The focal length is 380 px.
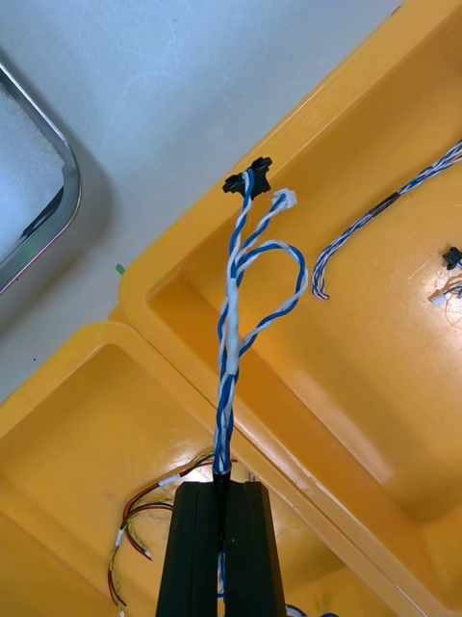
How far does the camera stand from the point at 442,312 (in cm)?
25.5

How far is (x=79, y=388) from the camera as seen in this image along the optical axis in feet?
1.006

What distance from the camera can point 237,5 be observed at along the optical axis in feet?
0.689

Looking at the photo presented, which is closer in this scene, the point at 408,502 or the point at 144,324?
the point at 144,324

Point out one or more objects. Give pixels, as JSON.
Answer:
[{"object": "black connector", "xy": [246, 175]}]

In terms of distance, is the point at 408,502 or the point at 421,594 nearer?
the point at 421,594

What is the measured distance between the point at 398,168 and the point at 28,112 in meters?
0.224

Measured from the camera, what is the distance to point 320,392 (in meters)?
0.285

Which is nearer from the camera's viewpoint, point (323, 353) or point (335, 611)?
point (323, 353)

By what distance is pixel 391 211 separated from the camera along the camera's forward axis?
0.236 metres

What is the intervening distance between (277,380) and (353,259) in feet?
0.332

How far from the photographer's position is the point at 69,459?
1.092 ft

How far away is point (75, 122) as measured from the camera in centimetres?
24.0

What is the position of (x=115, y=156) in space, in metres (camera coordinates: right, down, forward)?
(-0.070, -0.098, 0.245)

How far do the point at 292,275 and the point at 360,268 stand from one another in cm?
4.5

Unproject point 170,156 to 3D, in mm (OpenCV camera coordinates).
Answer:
(-33, -96, 241)

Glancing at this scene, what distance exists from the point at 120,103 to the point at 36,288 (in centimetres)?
14.4

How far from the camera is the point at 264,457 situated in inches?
9.22
